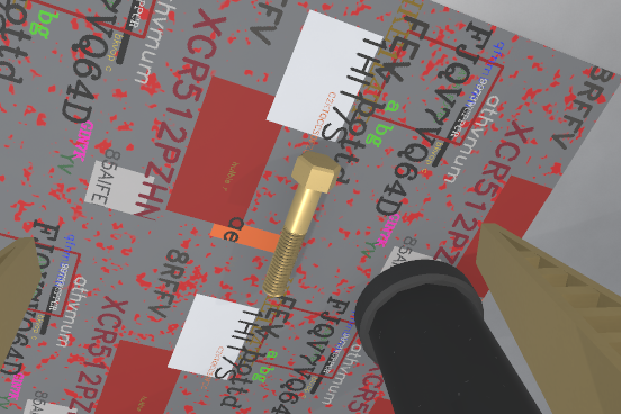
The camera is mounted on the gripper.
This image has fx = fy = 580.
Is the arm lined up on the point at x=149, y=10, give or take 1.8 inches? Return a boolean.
false

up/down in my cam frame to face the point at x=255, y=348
down

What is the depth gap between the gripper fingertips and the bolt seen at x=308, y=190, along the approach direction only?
~8.0 inches

